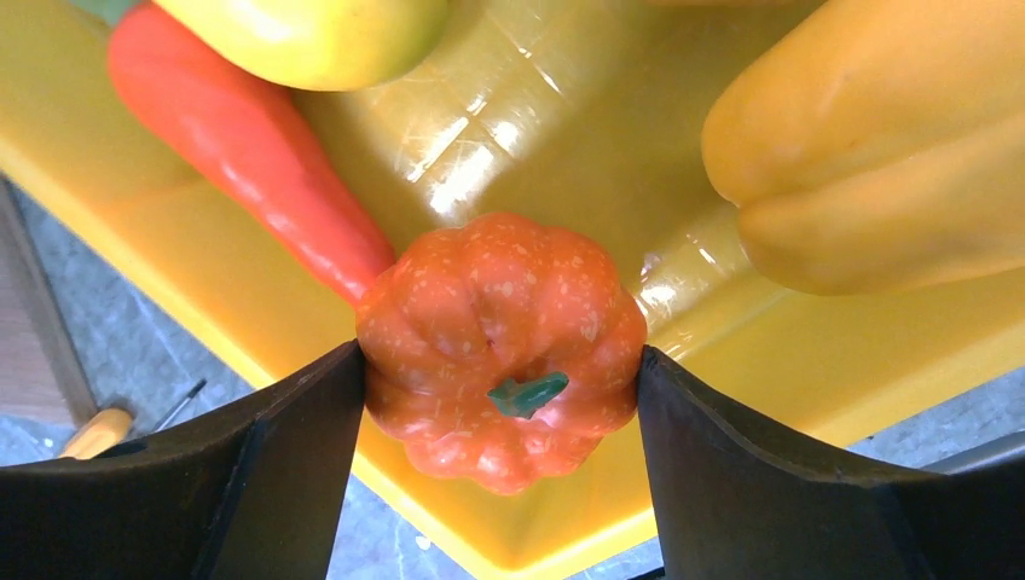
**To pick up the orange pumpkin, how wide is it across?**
roughly 71 mm

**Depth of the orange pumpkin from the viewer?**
That's 123 mm.

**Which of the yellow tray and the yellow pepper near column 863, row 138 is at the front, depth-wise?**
The yellow pepper is closest.

